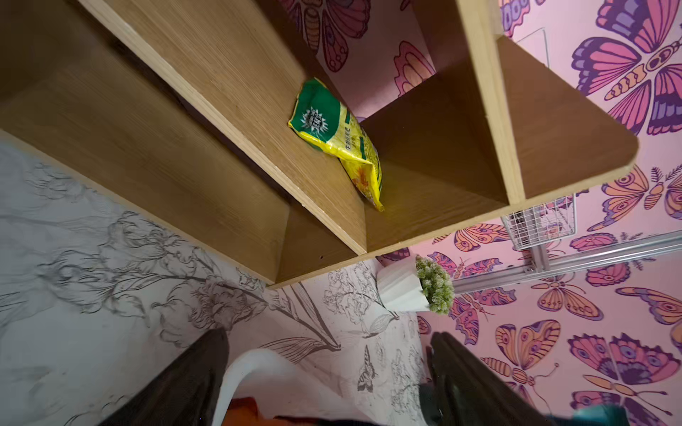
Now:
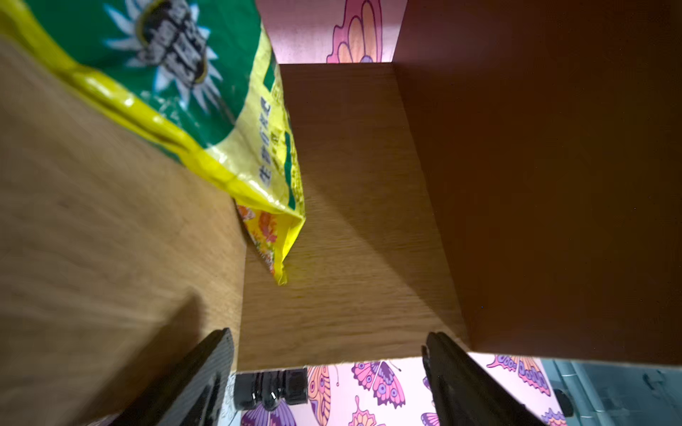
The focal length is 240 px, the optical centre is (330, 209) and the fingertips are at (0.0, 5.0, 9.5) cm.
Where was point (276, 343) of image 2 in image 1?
[383, 237]
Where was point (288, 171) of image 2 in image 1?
[362, 148]
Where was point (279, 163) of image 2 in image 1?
[357, 146]
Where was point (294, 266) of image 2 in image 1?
[387, 202]
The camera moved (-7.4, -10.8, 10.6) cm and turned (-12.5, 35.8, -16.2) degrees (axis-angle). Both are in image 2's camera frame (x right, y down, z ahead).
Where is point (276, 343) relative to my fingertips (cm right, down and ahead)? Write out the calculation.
In image 1: (383, 237)
Lens distortion: small
Corrected for the turn = (383, 237) rotated by (12.5, -35.8, 16.2) degrees = (225, 175)
Shift in y = 175 − 343 = -168 px
Pixels from centre = 175 − 209 = -34 px
Depth = (focal length × move down − pixels from centre × move ahead) ÷ shift = (240 × (-10.8) − (-34) × 10.6) ÷ (-168) = (-2592 − (-360.4)) ÷ (-168) = -2231.6 ÷ (-168) = 13.3 cm
Right of the camera ≈ -3.0 cm
Down from the camera ≈ 7.0 cm
From the fingertips = (right, down, depth) − fingertips = (-3.0, 7.0, 13.3) − (0.0, 5.0, 9.5) = (-3.0, 2.0, 3.8) cm
Between the fingers? no
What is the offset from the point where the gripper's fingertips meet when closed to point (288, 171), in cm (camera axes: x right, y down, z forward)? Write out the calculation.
In image 1: (362, 148)
Lens distortion: small
Corrected for the turn = (362, 148) rotated by (12.5, -35.8, 16.2) degrees = (228, 67)
Shift in y = 67 − 171 = -104 px
Pixels from centre = 67 − 209 = -142 px
Depth = (focal length × move down − pixels from centre × move ahead) ÷ shift = (240 × (-10.8) − (-142) × 10.6) ÷ (-104) = (-2592 − (-1505.2)) ÷ (-104) = -1086.8 ÷ (-104) = 10.4 cm
Right of the camera = (x − centre x) × depth ÷ focal length = (288 − 330) × 10.4 ÷ 240 = -1.8 cm
Down from the camera = (y − centre y) × depth ÷ focal length = (171 − 209) × 10.4 ÷ 240 = -1.6 cm
From the fingertips = (right, down, depth) − fingertips = (-1.8, -1.6, 10.4) − (0.0, 5.0, 9.5) = (-1.8, -6.6, 0.9) cm
Between the fingers? no
